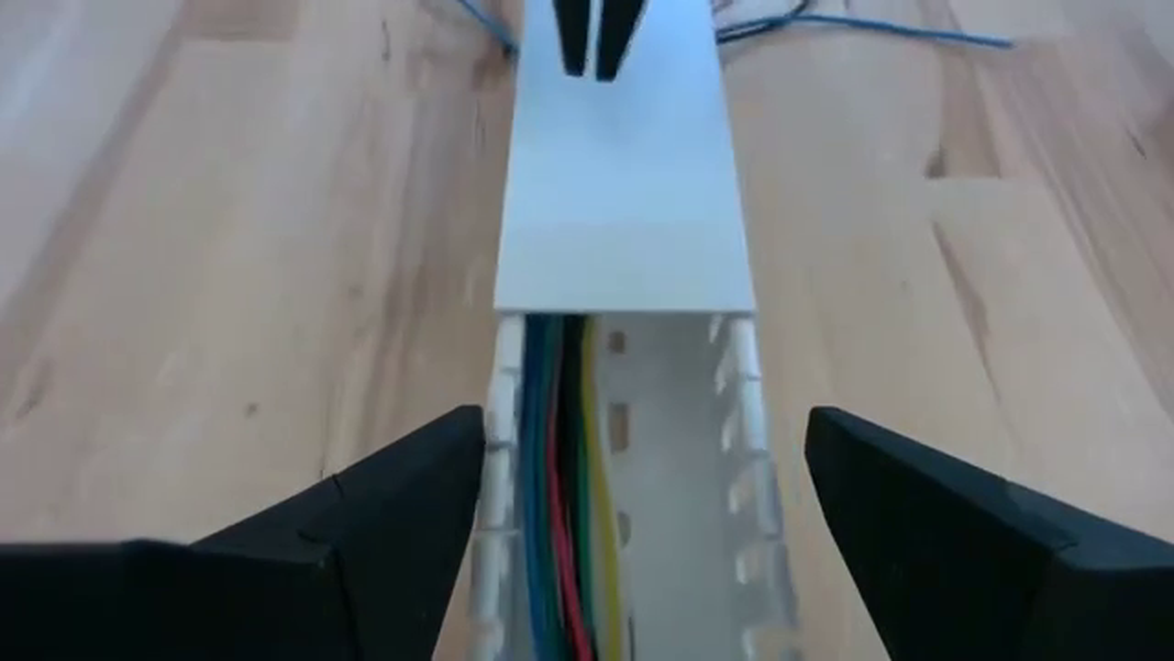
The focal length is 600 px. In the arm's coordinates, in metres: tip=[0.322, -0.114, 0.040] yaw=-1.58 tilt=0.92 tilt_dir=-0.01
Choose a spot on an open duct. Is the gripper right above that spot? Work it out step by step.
Open duct: at (723, 533)
Going straight down, the gripper lands at: (634, 507)
Offset right in the picture ≈ 0.021 m
Offset up in the picture ≈ -0.006 m
Picture right, in the arm's axes = (cos(yaw), sin(yaw)) = (cos(-1.58), sin(-1.58)) = (-0.009, -1.000)
Picture up, in the arm's axes = (-sin(yaw), cos(yaw)) = (1.000, -0.009)
Move = offset right × picture right + offset up × picture up = 0.021 × (-0.009, -1.000) + (-0.006) × (1.000, -0.009) = (-0.006, -0.021) m
New position = tip + move = (0.322, -0.114) + (-0.006, -0.021) = (0.316, -0.135) m
Distance to move = √((-0.006)² + (-0.021)²) = 0.022 m
Lined up (within 0.02 m)? 0.022 ≥ 0.02, so no
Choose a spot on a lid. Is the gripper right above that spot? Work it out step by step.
Lid: at (620, 202)
Going straight down, the gripper lands at: (634, 507)
Offset right in the picture ≈ -0.004 m
Offset up in the picture ≈ 0.048 m
Picture right, in the arm's axes = (cos(yaw), sin(yaw)) = (cos(-1.58), sin(-1.58)) = (-0.009, -1.000)
Picture up, in the arm's axes = (-sin(yaw), cos(yaw)) = (1.000, -0.009)
Move = offset right × picture right + offset up × picture up = -0.004 × (-0.009, -1.000) + 0.048 × (1.000, -0.009) = (0.048, 0.004) m
New position = tip + move = (0.322, -0.114) + (0.048, 0.004) = (0.370, -0.110) m
Distance to move = √(0.048² + 0.004²) = 0.048 m
Lined up (within 0.02 m)? 0.048 ≥ 0.02, so no
